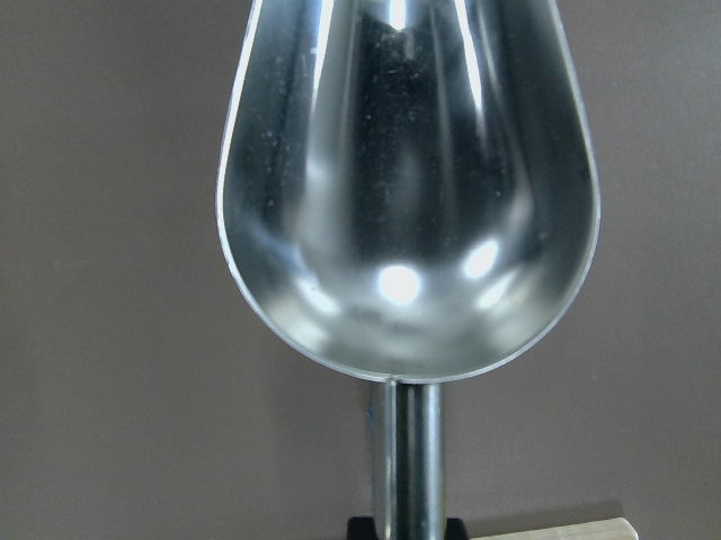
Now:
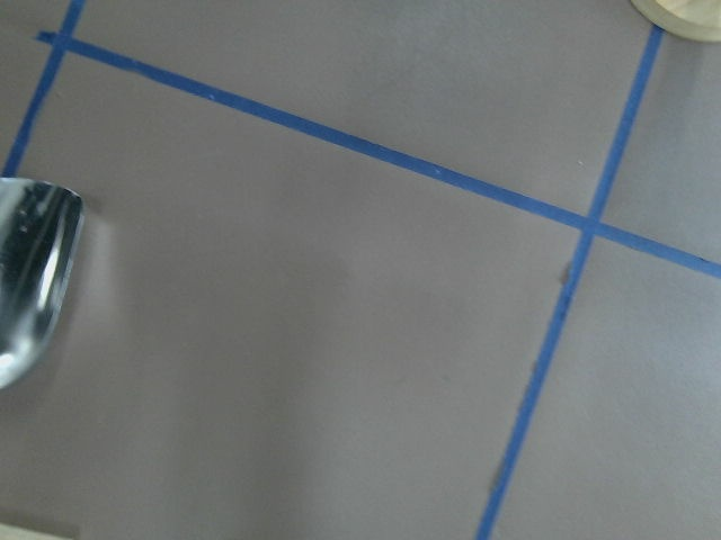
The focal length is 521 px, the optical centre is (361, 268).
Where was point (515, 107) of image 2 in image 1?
out of view
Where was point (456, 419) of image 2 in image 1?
out of view
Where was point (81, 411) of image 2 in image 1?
[564, 371]
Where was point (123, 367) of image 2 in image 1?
[592, 302]
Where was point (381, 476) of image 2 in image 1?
out of view
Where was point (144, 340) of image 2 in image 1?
[605, 260]
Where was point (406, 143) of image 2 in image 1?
out of view
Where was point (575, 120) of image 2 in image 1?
out of view
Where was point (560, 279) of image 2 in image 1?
out of view
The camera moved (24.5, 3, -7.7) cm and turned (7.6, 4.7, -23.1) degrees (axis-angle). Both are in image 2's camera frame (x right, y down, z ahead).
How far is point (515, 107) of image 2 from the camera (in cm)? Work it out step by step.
Same point in image 1: out of view, so can't triangulate
Depth ≈ 38.0 cm
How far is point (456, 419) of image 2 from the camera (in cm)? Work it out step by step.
Same point in image 1: out of view, so can't triangulate
Depth ≈ 37.3 cm
